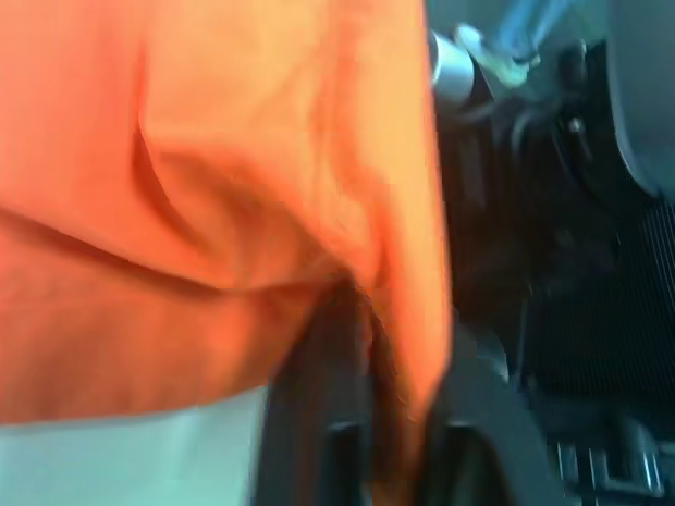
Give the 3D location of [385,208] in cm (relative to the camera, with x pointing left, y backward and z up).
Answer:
(-0.7, -6.5, 0.7)

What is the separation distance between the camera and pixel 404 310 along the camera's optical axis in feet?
0.212

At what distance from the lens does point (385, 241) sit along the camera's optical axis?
0.066 metres

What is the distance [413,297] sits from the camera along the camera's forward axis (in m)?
0.064

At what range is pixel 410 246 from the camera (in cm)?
6.2

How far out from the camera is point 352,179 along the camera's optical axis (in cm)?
7.0

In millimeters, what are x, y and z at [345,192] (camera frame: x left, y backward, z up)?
(-1, -71, 10)

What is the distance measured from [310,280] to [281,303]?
0.033 ft

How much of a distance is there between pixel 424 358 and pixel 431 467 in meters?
0.015

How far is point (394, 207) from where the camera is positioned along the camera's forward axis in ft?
0.209

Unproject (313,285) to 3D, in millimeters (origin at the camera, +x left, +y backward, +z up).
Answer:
(5, -81, -6)

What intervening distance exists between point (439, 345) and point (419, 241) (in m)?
0.016

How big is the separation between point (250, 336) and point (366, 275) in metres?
0.033

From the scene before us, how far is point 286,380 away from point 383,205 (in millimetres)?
30

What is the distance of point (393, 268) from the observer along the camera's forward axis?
65 mm

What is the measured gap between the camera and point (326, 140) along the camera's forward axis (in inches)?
2.95

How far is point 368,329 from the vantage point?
0.067m

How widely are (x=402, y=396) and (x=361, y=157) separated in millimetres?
38
